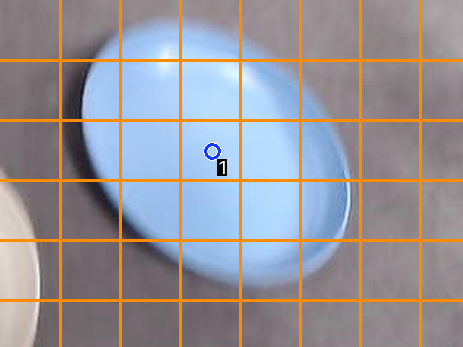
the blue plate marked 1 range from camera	48.0 cm.
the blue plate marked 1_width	20.1 cm.
